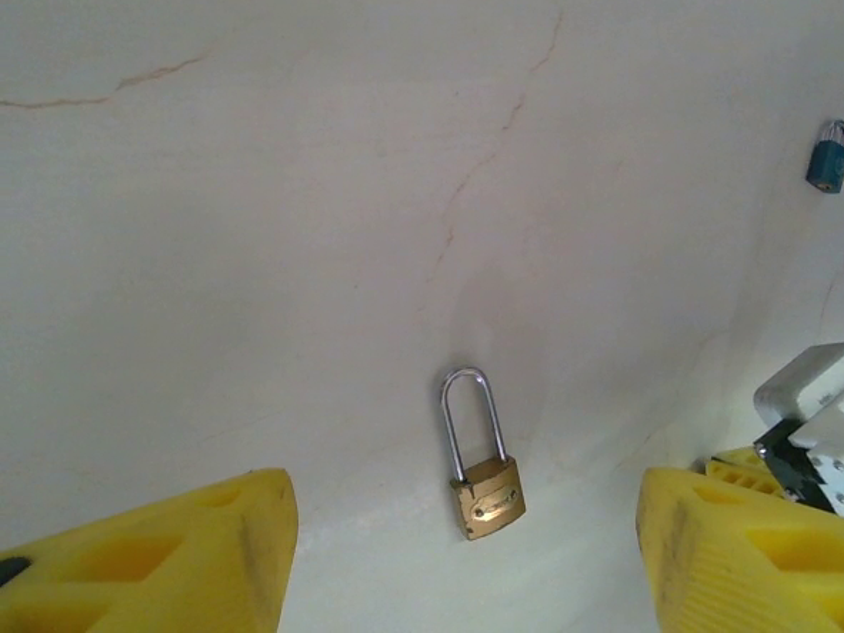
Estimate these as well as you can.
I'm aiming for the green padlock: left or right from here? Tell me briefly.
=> Confirmed: right.
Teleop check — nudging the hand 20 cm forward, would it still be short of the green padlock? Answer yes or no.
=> yes
